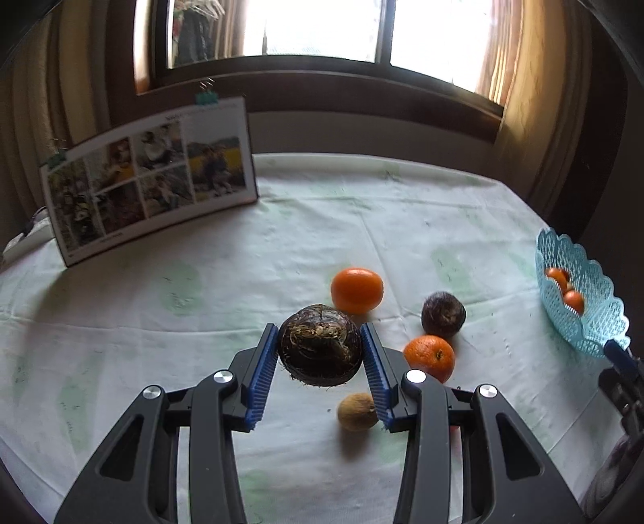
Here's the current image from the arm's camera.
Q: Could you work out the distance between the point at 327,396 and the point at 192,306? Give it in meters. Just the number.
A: 0.131
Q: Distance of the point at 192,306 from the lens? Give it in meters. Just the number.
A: 0.190
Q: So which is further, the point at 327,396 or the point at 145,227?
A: point at 145,227
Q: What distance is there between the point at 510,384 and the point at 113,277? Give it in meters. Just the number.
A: 0.403
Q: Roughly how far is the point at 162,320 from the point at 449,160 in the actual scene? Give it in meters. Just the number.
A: 0.894
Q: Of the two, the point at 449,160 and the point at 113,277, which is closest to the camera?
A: point at 113,277
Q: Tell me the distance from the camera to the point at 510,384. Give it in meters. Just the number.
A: 0.148
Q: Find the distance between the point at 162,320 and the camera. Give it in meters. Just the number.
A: 0.176
